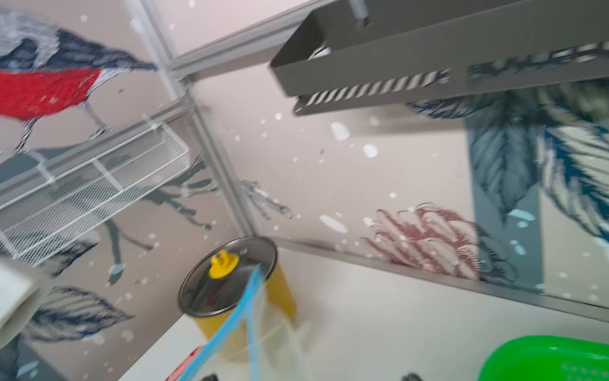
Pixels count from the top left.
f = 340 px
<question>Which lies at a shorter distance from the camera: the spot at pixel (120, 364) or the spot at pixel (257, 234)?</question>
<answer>spot at pixel (120, 364)</answer>
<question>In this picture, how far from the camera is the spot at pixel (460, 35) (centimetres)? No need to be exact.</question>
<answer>24</answer>
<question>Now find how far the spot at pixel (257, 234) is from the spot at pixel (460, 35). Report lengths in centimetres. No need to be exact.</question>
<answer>72</answer>
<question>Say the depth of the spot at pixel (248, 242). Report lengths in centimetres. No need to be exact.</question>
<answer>60</answer>
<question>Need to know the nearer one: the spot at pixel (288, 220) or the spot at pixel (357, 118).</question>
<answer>spot at pixel (357, 118)</answer>
